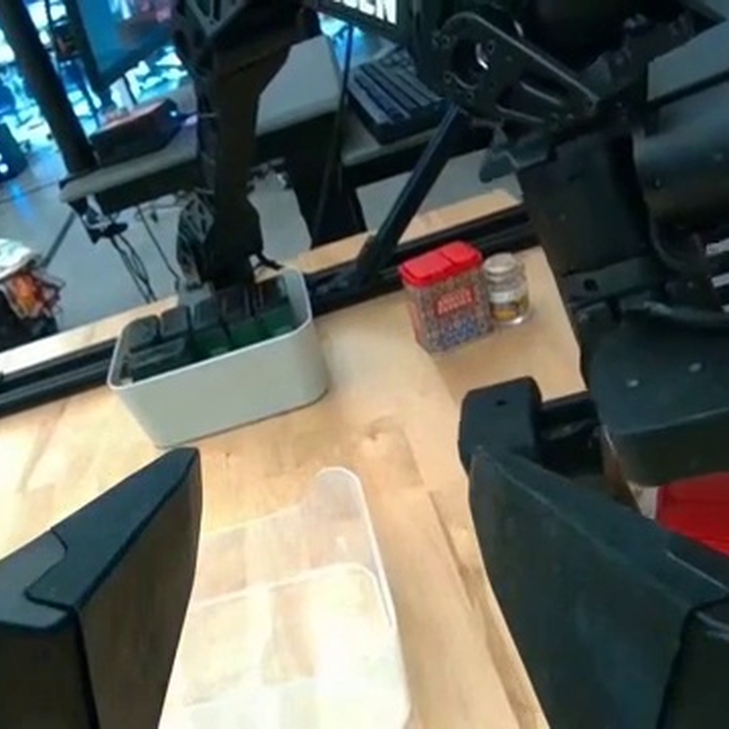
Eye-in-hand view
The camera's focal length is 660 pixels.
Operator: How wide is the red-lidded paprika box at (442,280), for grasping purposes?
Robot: Around 6.7 centimeters across.
